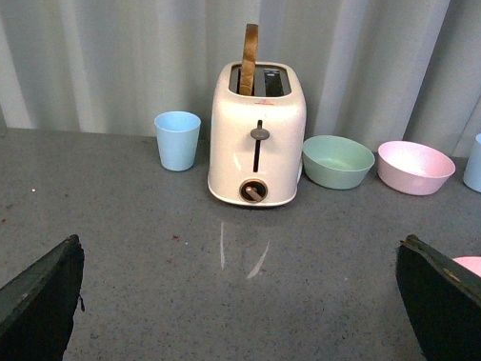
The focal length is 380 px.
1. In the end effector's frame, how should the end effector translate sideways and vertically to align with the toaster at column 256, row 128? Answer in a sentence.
It's 5.9 cm right and 13.0 cm down.
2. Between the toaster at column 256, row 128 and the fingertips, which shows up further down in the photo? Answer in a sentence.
In the photo, the fingertips appear further down.
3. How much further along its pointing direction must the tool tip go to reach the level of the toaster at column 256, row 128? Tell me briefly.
Approximately 37.4 cm.
